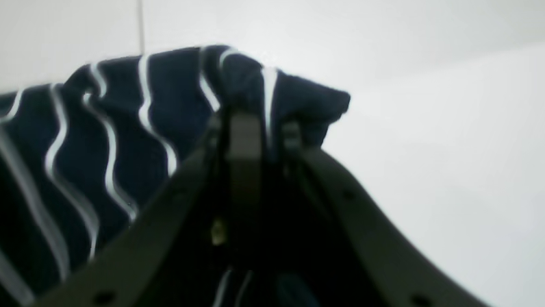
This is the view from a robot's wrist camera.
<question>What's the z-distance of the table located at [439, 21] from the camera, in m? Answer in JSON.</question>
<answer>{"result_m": 0.212}</answer>
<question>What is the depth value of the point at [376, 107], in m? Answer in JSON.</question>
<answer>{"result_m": 0.213}</answer>
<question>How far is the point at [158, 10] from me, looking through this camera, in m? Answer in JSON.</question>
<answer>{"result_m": 0.208}</answer>
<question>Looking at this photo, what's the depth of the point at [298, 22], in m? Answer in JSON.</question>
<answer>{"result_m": 0.210}</answer>
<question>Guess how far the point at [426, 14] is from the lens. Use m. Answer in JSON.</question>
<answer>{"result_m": 0.212}</answer>
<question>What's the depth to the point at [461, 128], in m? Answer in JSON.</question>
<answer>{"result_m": 0.215}</answer>
